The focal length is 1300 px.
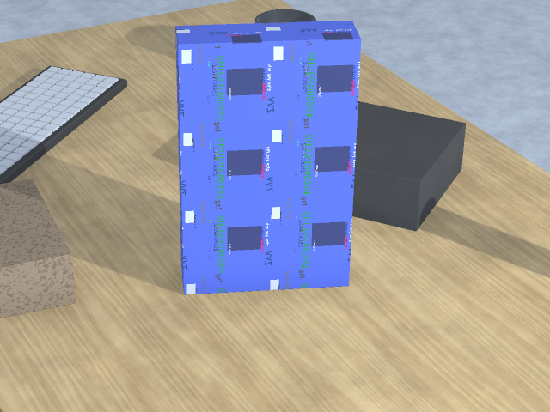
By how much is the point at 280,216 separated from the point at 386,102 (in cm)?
53.2

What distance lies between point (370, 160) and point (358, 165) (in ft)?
0.068

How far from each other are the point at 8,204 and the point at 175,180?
10.24 inches

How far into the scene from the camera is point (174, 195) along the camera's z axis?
5.372ft

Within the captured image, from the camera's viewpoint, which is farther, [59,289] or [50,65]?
[50,65]

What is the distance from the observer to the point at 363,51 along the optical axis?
13.352ft

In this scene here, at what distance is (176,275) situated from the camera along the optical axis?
4.840ft

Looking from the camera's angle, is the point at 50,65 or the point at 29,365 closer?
the point at 29,365

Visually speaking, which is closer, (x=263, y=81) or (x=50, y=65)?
(x=263, y=81)

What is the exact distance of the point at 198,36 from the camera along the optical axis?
1.313 m

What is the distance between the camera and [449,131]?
165.0 centimetres

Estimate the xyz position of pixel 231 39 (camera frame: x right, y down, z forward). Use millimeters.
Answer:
(-43, -166, 1306)

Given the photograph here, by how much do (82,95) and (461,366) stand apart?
2.522 feet

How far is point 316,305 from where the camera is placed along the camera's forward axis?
1.426m

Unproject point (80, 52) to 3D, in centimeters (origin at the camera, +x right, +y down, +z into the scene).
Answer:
(-30.3, -23.9, 203.2)

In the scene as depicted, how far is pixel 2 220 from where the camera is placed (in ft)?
4.762

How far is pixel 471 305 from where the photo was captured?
143.1 cm
